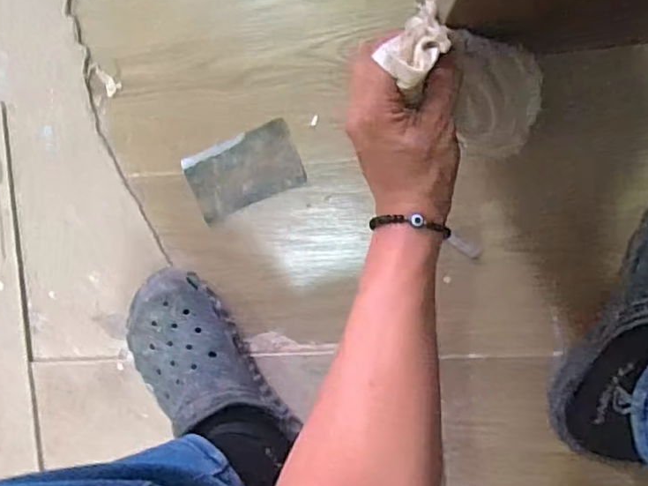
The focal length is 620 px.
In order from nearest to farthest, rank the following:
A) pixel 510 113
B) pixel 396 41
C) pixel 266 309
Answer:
1. pixel 396 41
2. pixel 510 113
3. pixel 266 309

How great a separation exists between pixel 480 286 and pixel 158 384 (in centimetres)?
33.5

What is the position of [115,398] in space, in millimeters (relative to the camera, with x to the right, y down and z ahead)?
(-227, 168, 661)

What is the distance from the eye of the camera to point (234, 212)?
2.090 feet

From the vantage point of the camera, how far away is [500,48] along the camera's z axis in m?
0.462

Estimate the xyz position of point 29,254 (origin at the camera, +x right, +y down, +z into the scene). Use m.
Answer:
(-0.323, 0.013, 0.656)

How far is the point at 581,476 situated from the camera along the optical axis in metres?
0.656

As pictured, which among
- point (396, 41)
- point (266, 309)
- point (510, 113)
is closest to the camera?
point (396, 41)

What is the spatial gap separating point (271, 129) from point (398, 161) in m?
0.226

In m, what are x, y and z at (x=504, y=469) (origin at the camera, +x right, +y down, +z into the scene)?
(0.182, 0.229, 0.653)

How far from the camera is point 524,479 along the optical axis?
0.655 metres

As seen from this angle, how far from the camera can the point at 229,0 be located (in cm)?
61.8

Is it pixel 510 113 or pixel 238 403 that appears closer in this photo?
pixel 510 113

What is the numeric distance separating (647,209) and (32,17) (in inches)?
25.36

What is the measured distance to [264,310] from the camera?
0.649m

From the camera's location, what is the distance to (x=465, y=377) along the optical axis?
0.637m

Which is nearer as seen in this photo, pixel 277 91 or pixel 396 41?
pixel 396 41

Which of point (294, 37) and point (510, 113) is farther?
point (294, 37)

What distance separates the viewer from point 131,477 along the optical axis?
1.341ft

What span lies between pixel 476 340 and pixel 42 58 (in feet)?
1.757

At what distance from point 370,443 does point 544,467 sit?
375 mm

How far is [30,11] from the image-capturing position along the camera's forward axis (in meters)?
0.612

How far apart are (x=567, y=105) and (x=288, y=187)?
282 mm
